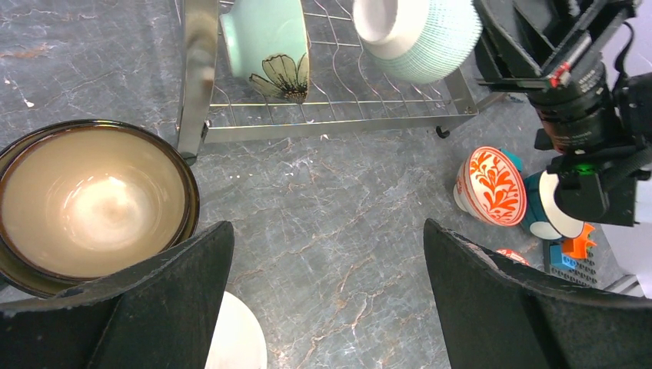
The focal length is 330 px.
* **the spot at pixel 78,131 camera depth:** 9.1 inches
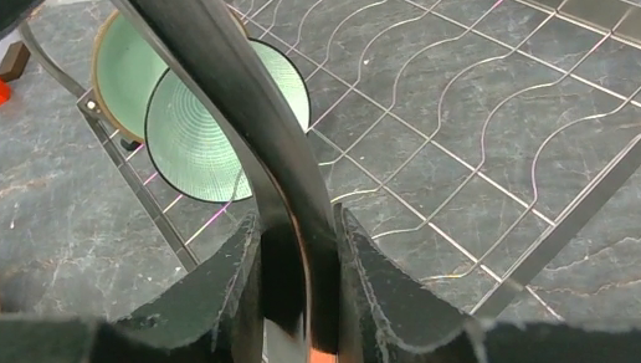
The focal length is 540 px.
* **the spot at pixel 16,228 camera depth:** 20.4 inches
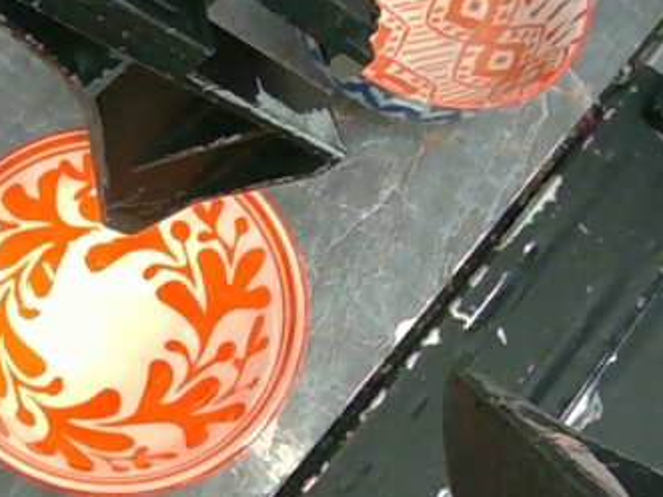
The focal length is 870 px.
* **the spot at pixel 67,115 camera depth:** 13.0 inches
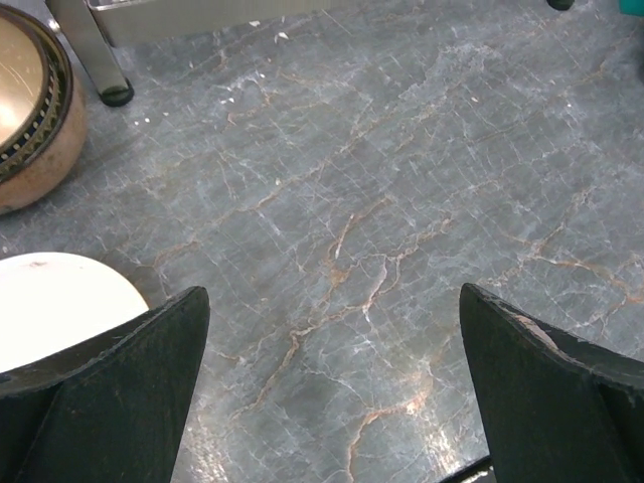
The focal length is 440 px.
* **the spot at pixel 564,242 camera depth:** 11.9 inches
